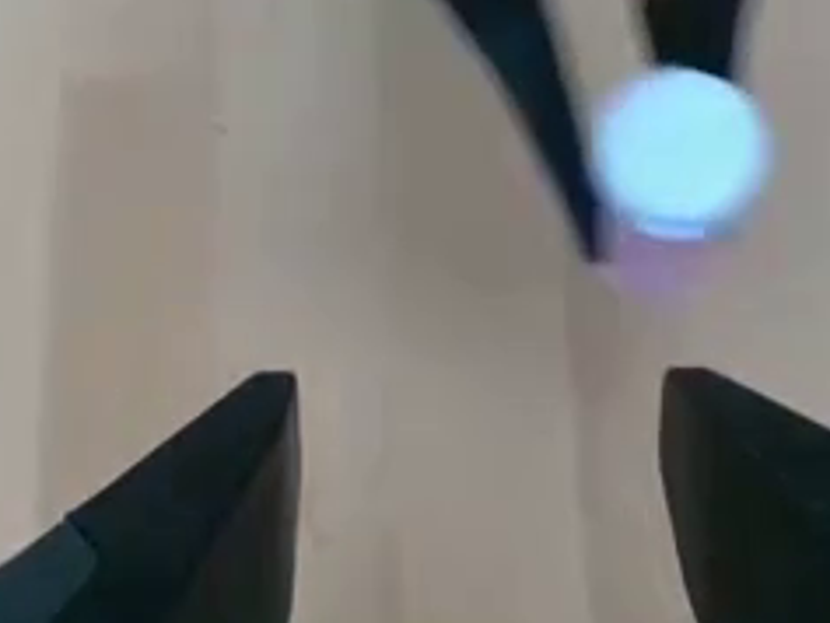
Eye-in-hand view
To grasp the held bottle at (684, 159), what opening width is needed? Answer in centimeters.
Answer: approximately 2.7 centimeters
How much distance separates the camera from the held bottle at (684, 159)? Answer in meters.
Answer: approximately 0.179 meters
